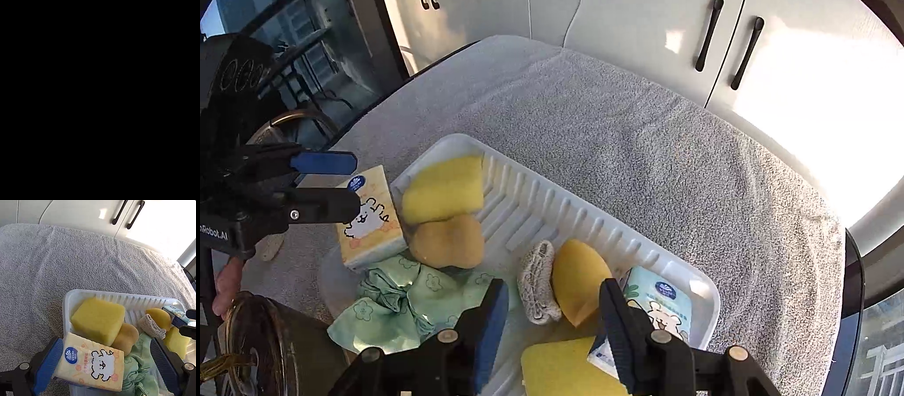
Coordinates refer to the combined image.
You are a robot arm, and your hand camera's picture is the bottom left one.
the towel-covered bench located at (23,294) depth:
0.21 metres
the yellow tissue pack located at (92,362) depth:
0.13 metres
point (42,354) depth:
0.08 metres
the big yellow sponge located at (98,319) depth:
0.18 metres
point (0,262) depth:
0.22 metres
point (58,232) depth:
0.34 metres
